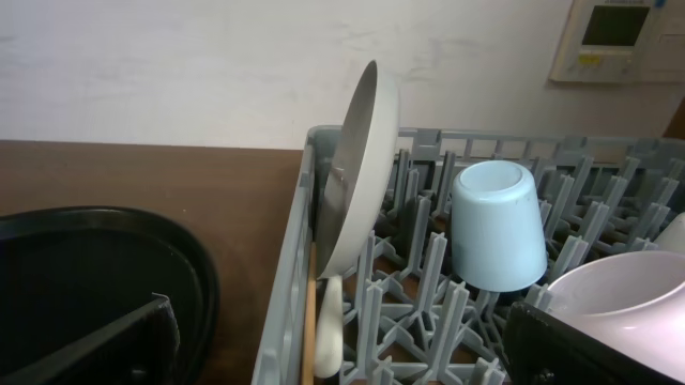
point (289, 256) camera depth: 21.6 cm
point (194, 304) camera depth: 31.1 cm
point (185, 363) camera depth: 25.9 cm
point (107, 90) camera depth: 57.9 cm
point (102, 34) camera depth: 53.8 cm
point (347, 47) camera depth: 54.8 cm
